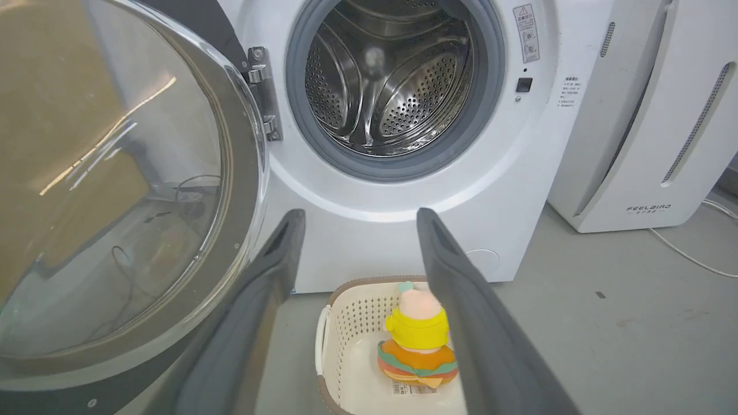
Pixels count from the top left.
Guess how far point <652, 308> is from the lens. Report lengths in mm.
It's 631 mm away.

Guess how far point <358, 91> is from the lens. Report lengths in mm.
It's 800 mm away.

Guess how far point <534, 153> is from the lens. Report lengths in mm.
It's 489 mm away.

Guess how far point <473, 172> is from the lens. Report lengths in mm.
It's 527 mm away.

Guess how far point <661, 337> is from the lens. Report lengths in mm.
It's 571 mm away.

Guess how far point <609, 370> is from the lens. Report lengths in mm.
It's 524 mm away.

